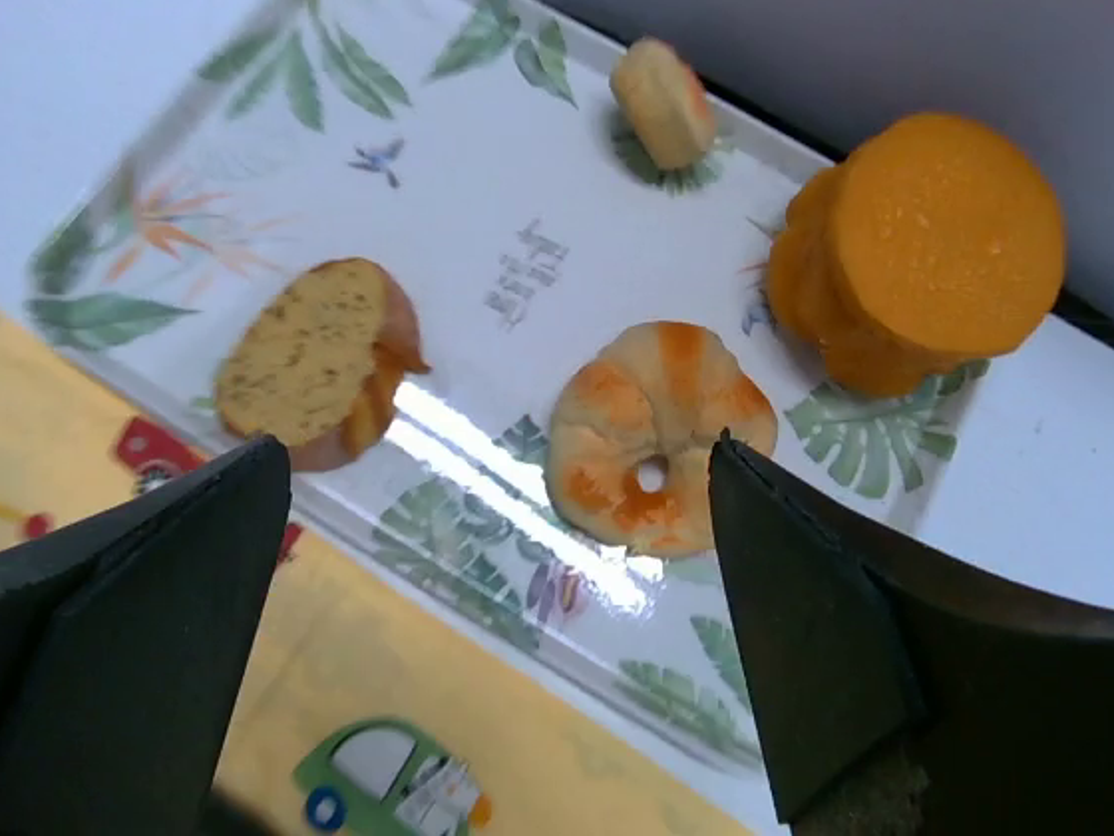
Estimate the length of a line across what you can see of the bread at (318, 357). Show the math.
Actual size ~ 7.3 cm
Edges: (259, 318), (392, 406)
Apparent size = sqrt((392 - 259)**2 + (406 - 318)**2) = 159 px
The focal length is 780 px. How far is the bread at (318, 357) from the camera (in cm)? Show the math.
Distance from the camera = focal length * actual size / apparent size = 780 * 7.3 / 159 = 35.8 cm
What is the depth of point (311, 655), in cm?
34.4
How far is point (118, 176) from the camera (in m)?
0.393
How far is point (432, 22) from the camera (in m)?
0.433
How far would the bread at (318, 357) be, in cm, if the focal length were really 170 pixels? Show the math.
Distance from the camera = focal length * actual size / apparent size = 170 * 7.3 / 159 = 7.8 cm
